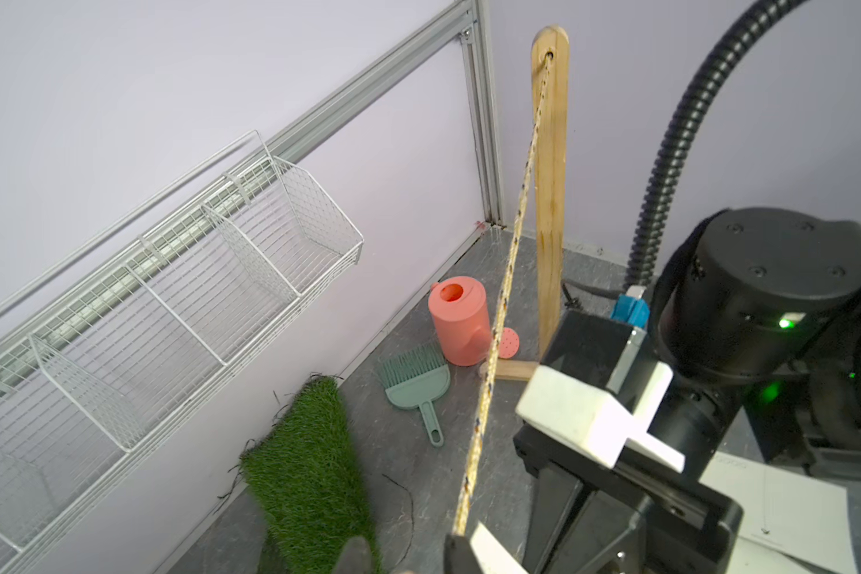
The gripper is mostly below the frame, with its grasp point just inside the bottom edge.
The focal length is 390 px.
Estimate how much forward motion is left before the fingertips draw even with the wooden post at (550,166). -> 325mm
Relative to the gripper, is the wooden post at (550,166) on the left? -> no
